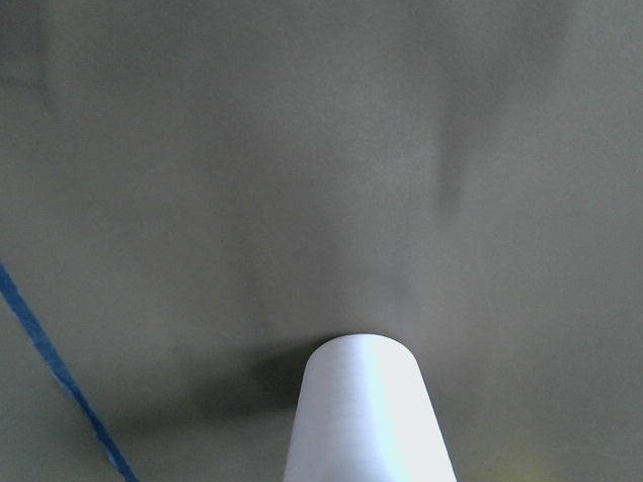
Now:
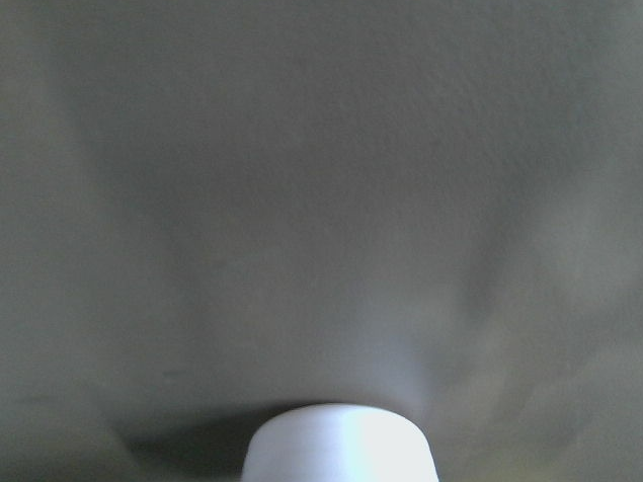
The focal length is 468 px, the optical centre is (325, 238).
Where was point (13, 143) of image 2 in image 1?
[218, 193]
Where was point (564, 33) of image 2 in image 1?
[435, 143]
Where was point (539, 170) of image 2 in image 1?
[439, 195]
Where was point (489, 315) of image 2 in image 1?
[434, 271]
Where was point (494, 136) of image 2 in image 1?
[417, 181]
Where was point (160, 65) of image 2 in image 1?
[284, 161]
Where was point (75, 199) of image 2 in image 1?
[238, 217]
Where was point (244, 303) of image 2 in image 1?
[309, 269]
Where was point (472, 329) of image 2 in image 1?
[427, 281]
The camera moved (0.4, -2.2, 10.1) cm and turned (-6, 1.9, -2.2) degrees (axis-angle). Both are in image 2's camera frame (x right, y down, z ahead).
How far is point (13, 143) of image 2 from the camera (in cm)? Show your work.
Same point in image 1: (218, 193)
Lens distortion: small
With the camera's turn undone = (218, 193) rotated by (6, -1.9, 2.2) degrees = (202, 138)
Disparity in x = 202 − 13 = 189 px
Pixels from centre = 202 − 325 = -123 px
Depth = (focal length × move right − pixels from centre × move ahead) / disparity = (468 × 0.4 − (-123) × 10.1) / 189 = (187.2 − (-1242.3)) / 189 = 1429.5 / 189 = 7.6 cm
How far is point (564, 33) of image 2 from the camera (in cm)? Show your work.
Same point in image 1: (435, 143)
Lens distortion: small
With the camera's turn undone = (435, 143) rotated by (6, -1.9, 2.2) degrees = (426, 96)
Disparity in x = 426 − 564 = -138 px
Pixels from centre = 426 − 325 = 101 px
Depth = (focal length × move right − pixels from centre × move ahead) / disparity = (468 × 0.4 − 101 × 10.1) / (-138) = (187.2 − 1020.1) / (-138) = -832.9 / (-138) = 6.0 cm
